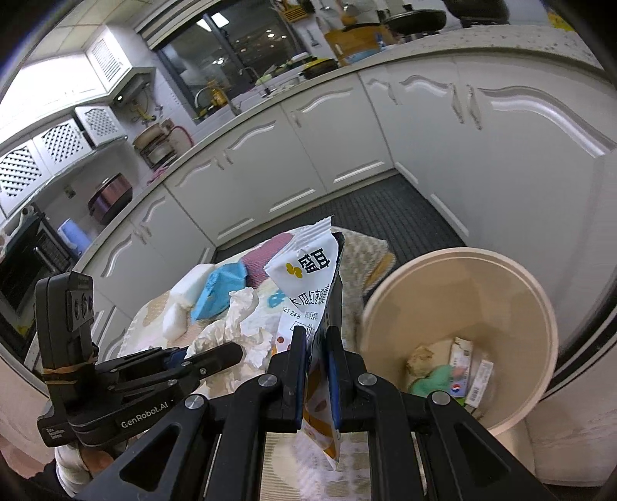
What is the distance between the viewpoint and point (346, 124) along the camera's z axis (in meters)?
1.145

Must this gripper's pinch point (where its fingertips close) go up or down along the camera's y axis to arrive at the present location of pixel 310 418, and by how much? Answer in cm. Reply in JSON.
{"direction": "down", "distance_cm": 3.7}

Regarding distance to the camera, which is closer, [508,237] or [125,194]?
[508,237]

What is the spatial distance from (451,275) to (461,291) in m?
0.044

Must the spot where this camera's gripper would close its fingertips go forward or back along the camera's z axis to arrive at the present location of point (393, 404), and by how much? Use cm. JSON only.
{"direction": "back", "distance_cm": 6.6}

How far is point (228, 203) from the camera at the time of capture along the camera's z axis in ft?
4.786

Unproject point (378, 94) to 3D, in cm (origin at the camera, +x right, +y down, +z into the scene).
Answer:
(32.2, -86.1, 86.5)

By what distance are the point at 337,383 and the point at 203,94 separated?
212.0 centimetres

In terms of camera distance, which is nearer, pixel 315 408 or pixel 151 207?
pixel 315 408

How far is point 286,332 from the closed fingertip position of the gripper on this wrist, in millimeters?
27

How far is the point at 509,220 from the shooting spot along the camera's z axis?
16.02 inches

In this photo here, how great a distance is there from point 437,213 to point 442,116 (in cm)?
55.1

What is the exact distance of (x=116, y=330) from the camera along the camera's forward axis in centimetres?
75.0

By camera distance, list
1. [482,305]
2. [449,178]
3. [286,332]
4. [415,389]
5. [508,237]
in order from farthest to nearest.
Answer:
[449,178]
[508,237]
[415,389]
[482,305]
[286,332]

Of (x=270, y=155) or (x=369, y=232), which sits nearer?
(x=369, y=232)

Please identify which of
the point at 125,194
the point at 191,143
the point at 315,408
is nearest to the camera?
the point at 315,408

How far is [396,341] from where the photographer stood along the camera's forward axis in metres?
0.382

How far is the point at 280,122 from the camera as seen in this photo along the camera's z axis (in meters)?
1.124

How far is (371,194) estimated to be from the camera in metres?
1.327

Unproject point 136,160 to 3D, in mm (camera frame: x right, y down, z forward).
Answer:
(-1438, -943, 1409)

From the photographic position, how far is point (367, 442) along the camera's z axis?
164 millimetres

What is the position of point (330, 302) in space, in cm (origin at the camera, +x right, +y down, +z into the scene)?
(1.1, 1.5, 12.8)

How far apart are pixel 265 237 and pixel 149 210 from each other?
30.48 inches

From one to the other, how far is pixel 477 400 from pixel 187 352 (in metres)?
0.437

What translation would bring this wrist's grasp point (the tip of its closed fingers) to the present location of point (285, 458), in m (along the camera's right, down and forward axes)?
(-0.024, 0.127, 0.037)

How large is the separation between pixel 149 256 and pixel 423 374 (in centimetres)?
130.4

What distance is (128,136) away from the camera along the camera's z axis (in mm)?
1285
